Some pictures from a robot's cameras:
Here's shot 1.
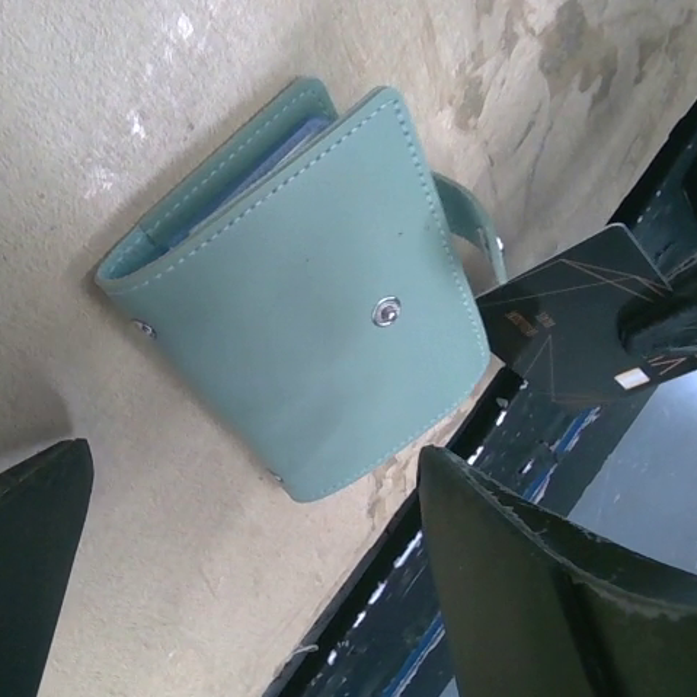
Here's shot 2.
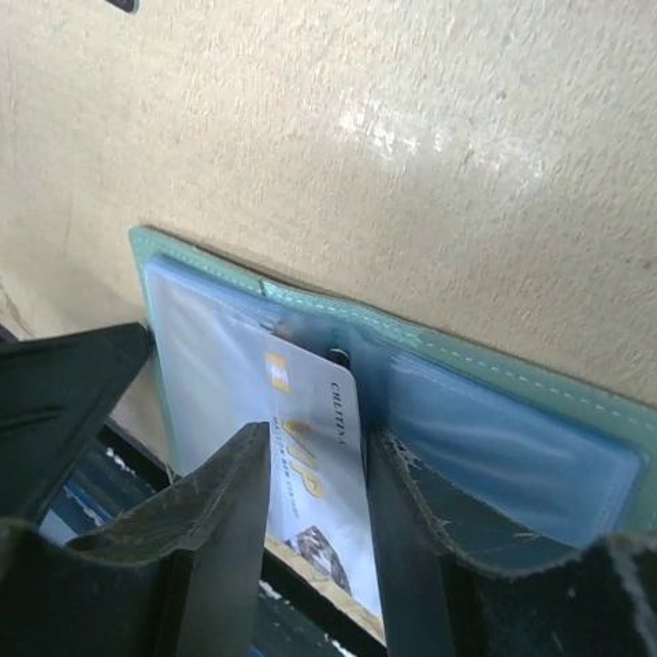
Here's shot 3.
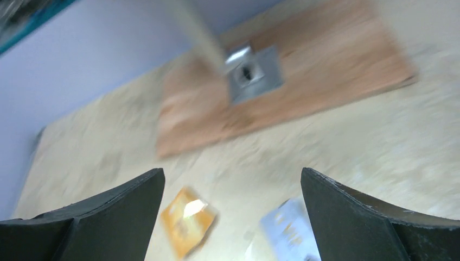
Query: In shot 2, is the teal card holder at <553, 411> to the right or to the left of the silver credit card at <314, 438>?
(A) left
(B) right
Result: B
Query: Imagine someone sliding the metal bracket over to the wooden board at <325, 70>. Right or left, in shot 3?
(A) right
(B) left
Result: A
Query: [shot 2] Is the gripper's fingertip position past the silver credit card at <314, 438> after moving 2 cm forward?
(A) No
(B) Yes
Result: B
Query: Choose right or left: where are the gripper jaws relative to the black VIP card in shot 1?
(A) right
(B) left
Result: B
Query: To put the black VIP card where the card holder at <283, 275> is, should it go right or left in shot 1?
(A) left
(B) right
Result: A
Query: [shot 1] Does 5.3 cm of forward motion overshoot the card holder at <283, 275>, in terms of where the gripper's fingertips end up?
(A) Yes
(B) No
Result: A
